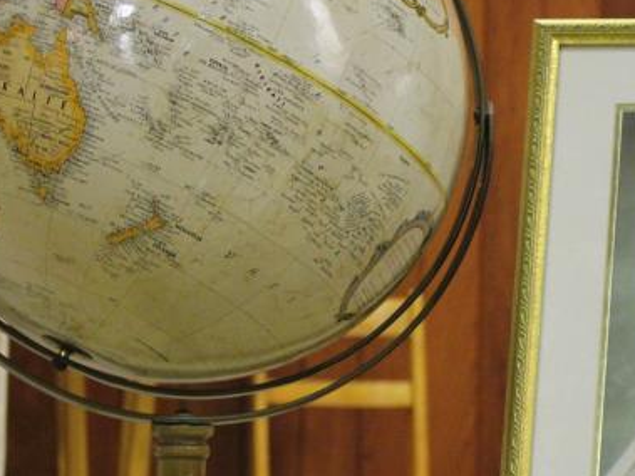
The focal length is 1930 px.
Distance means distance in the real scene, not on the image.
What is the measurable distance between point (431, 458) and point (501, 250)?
56 centimetres

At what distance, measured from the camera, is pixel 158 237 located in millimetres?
1537

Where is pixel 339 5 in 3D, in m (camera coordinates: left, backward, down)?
(-0.02, -1.56, -0.19)

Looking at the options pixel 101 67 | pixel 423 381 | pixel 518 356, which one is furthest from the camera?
pixel 423 381

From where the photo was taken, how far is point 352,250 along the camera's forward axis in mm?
1602

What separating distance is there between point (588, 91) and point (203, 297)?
1.72ft

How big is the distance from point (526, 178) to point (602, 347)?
0.18 m

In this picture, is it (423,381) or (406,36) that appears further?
(423,381)

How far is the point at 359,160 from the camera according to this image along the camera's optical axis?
61.6 inches

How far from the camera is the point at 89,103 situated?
1517 millimetres

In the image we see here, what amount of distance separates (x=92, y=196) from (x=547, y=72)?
1.87 ft

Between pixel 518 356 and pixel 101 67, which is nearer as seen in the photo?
pixel 101 67

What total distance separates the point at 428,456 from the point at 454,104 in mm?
3225

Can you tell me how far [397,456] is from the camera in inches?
191

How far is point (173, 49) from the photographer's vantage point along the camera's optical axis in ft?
4.95

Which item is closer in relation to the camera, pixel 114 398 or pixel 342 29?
pixel 342 29

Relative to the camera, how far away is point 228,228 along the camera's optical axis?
5.05ft

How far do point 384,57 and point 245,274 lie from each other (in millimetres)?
211

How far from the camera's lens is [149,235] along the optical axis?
154cm

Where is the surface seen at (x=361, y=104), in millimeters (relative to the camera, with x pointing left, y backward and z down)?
(-35, -1561, -108)

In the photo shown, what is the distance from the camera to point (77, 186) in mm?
1529

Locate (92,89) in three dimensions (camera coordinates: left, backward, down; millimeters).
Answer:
(174, -1515, -115)

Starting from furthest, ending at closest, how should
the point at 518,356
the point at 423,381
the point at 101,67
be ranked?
1. the point at 423,381
2. the point at 518,356
3. the point at 101,67
